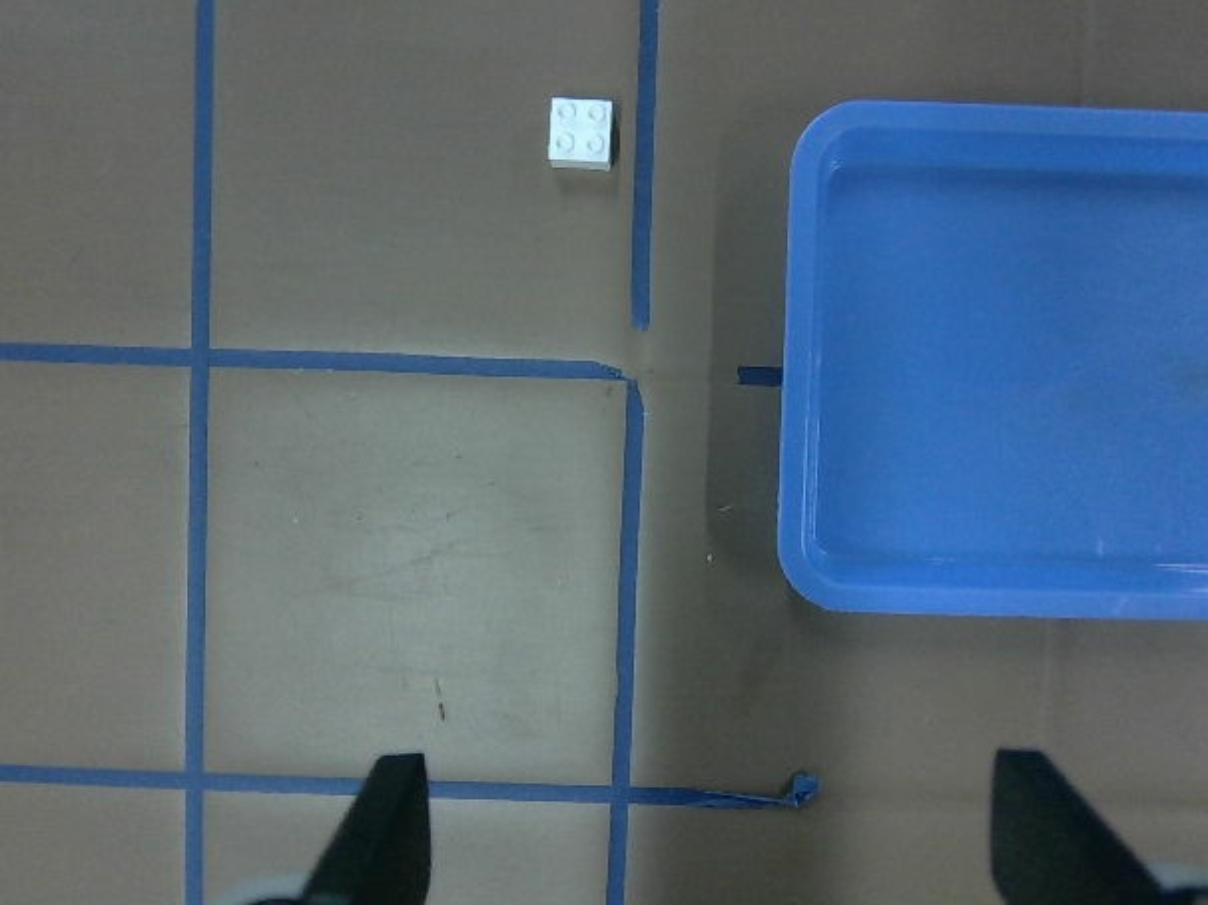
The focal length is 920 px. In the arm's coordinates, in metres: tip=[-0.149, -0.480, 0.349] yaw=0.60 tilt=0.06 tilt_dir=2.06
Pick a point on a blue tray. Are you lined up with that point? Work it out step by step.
Blue tray: pixel (1029, 347)
Going straight down, the gripper lands at: (661, 501)
Gap right in the image ≈ 0.204 m
Gap up in the image ≈ 0.084 m
Image right, in the arm's axes = (cos(yaw), sin(yaw)) = (cos(0.60), sin(0.60)) = (0.825, 0.565)
Image up, in the arm's axes = (-sin(yaw), cos(yaw)) = (-0.565, 0.825)
Move = gap right * image right + gap up * image up = 0.204 * (0.825, 0.565) + 0.084 * (-0.565, 0.825) = (0.121, 0.185) m
Goal = tip + move = (-0.149, -0.480) + (0.121, 0.185) = (-0.028, -0.295) m
Distance to move = sqrt(0.121^2 + 0.185^2) = 0.221 m
Lined up (within 0.02 m)? 0.221 >= 0.02, so no
